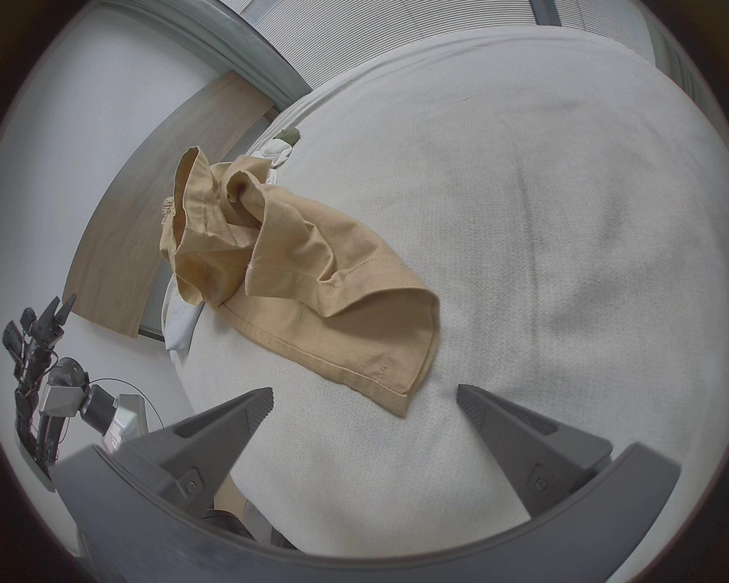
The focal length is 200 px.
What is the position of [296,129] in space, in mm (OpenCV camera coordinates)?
(-161, -389, 377)

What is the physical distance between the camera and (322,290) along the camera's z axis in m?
0.124

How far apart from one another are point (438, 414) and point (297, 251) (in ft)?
0.415

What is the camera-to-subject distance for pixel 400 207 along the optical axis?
140mm

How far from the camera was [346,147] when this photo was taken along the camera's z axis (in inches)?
9.01

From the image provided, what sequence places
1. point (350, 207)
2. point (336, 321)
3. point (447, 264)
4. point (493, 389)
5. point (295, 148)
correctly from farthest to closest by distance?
point (295, 148), point (350, 207), point (336, 321), point (447, 264), point (493, 389)

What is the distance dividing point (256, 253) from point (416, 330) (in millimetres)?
106

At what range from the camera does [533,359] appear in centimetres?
6.7

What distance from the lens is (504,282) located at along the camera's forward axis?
0.085 metres

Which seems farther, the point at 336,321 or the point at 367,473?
the point at 336,321

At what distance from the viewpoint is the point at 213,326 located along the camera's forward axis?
24.8cm

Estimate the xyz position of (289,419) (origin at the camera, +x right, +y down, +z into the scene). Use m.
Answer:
(-0.053, 0.091, 0.122)

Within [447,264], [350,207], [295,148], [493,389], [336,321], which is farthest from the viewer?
[295,148]

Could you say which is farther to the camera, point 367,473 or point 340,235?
point 340,235

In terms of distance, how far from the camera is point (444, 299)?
0.100m

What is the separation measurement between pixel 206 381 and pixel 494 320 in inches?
13.00

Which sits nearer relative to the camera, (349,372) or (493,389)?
(493,389)

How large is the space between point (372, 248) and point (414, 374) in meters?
0.076

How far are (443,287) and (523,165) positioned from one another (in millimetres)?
105

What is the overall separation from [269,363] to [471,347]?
0.151m

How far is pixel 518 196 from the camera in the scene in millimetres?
93

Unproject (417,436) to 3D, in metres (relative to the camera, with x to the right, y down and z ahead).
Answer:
(0.025, 0.068, 0.079)

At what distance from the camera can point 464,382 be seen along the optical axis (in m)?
0.079
